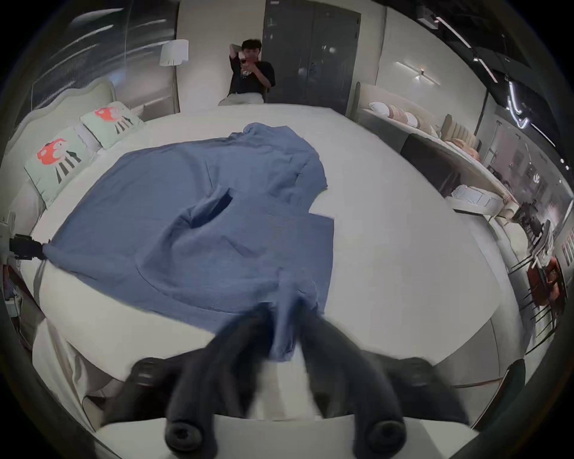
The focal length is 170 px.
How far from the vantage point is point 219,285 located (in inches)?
5.53

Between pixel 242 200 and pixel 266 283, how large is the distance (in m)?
0.11

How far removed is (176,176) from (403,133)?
79.79 inches

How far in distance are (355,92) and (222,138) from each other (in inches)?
115.57

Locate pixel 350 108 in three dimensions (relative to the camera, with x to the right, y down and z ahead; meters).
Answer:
(1.105, -2.116, 2.331)

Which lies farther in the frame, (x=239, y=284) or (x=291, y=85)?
(x=291, y=85)

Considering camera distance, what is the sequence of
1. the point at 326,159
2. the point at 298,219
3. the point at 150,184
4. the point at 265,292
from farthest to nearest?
the point at 326,159, the point at 150,184, the point at 298,219, the point at 265,292

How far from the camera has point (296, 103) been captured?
2.29 m

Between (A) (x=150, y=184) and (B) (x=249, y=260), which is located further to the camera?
(A) (x=150, y=184)

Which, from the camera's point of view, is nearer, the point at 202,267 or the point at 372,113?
the point at 202,267

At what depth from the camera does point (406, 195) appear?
303 millimetres

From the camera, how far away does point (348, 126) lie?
2.228 feet

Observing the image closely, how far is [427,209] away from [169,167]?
0.54 metres

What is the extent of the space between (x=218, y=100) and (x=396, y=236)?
3004 millimetres

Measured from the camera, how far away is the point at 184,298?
0.426 ft

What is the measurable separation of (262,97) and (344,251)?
1.69m

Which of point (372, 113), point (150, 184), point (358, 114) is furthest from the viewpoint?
point (358, 114)

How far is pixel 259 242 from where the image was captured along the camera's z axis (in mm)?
172

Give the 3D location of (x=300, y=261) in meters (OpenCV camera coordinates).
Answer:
(0.013, 0.030, 0.161)

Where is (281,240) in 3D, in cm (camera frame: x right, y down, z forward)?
(-0.6, 1.0, 17.6)

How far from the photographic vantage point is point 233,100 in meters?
1.21

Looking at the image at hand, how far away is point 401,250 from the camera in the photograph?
202mm

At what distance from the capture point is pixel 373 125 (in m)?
1.88
